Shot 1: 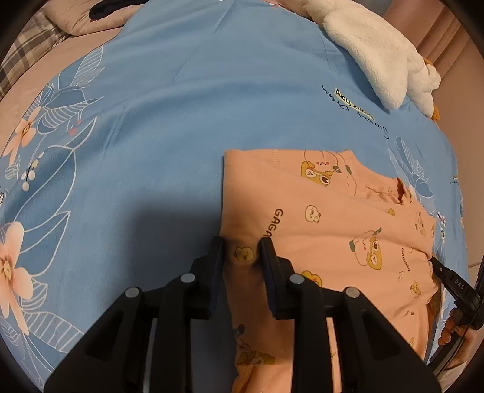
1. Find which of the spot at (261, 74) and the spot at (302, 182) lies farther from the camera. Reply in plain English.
The more distant is the spot at (261, 74).
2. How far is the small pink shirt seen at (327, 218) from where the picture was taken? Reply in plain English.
It's 137 mm away.
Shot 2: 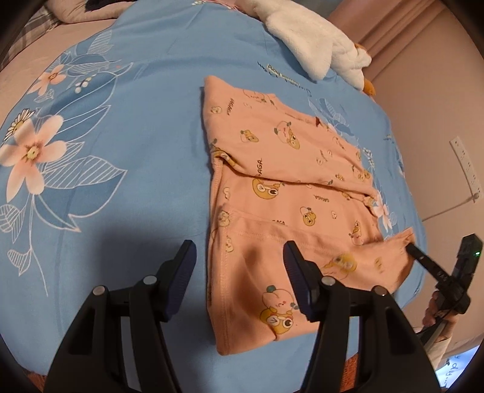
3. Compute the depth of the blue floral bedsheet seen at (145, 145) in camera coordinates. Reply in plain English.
I'd say 163 mm.
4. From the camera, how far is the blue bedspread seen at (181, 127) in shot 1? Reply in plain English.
Estimated at 138 mm.
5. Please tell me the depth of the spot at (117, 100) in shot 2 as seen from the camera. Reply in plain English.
Maybe 165 mm.
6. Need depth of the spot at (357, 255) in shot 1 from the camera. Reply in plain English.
Approximately 142 mm.
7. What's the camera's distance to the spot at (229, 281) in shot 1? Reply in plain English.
Looks like 106 mm.
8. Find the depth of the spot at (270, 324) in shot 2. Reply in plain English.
Maybe 123 mm.
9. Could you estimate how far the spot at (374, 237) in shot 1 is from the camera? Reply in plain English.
Approximately 152 mm.
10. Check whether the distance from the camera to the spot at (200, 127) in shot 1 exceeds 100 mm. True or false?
true
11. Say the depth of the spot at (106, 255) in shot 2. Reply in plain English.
Approximately 109 mm.
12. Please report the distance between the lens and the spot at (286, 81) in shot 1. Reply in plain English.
It's about 201 mm away.
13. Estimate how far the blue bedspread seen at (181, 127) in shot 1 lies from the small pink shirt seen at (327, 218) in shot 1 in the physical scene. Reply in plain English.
roughly 138 mm
